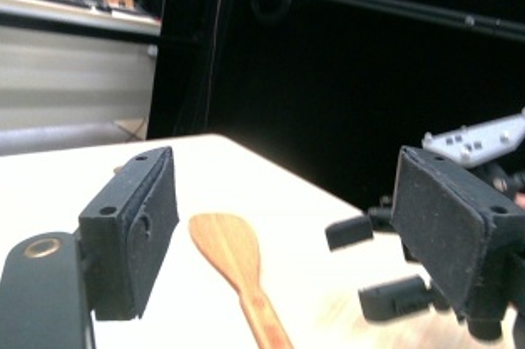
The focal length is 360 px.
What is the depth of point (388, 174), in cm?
116.2
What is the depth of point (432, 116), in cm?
106.2
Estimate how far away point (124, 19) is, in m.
1.519
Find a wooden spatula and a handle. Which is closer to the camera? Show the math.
Wooden spatula: at (223, 234), depth ≈ 39.0 cm
Handle: at (265, 321), depth ≈ 28.9 cm
Compare the depths: 28.9 < 39.0
Closer: handle
